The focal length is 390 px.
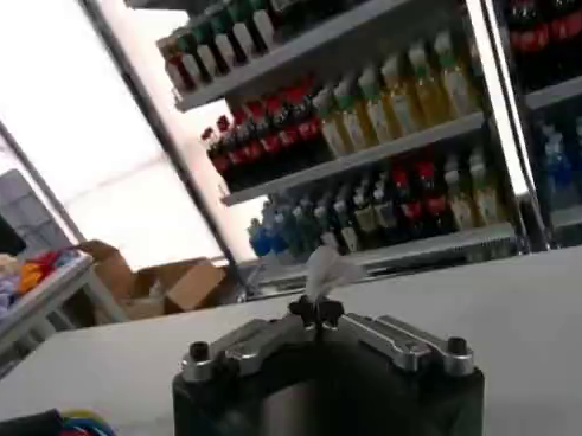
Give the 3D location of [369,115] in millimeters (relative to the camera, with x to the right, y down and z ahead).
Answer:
(222, -290, 1112)

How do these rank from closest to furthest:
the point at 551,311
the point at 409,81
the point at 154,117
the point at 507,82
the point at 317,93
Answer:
1. the point at 551,311
2. the point at 507,82
3. the point at 409,81
4. the point at 317,93
5. the point at 154,117

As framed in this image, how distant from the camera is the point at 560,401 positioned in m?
0.24

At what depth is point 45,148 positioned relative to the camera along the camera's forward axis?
103.13 inches

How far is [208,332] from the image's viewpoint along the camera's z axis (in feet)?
1.68

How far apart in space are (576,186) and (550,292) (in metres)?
0.87

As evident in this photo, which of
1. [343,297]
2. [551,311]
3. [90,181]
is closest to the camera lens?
[551,311]

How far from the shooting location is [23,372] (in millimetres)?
680

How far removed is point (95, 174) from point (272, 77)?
5.372 feet

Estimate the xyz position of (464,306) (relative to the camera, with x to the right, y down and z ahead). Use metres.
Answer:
(0.156, 0.079, 0.346)

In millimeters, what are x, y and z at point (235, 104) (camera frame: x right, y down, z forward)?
(-226, -459, 1615)

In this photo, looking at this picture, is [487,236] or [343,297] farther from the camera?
[487,236]

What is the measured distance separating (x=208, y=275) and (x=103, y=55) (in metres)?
1.31

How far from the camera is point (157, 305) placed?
213.8cm

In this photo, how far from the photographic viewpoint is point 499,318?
31.5 centimetres

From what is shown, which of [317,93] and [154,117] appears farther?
[154,117]

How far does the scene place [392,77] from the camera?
1.05 metres

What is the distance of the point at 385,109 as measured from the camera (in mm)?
1089

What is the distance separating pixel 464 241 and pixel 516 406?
3.090 feet

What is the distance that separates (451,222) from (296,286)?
561 millimetres

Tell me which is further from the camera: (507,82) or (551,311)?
(507,82)

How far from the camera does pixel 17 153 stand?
2.70 m

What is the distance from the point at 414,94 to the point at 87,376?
0.97 m
